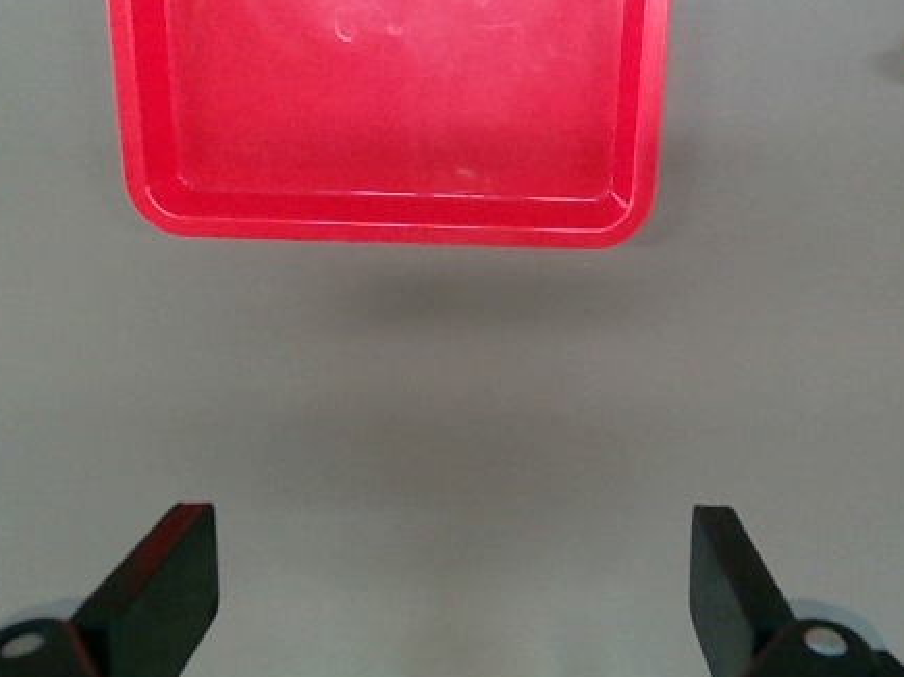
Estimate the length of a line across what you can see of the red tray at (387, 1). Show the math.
Physical size ~ 33.2 cm
Edge pixels: (108, 5), (666, 28)
Size in the image = sqrt((666 - 108)**2 + (28 - 5)**2) = 558 px
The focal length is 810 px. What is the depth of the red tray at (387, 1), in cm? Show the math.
Depth = focal length * physical size / size in the image = 810 * 33.2 / 558 = 48.2 cm
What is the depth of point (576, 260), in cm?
55.6
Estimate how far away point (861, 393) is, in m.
0.589
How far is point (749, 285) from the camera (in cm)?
56.3
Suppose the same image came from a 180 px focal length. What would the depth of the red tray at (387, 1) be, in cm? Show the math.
Depth = focal length * physical size / size in the image = 180 * 33.2 / 558 = 10.7 cm
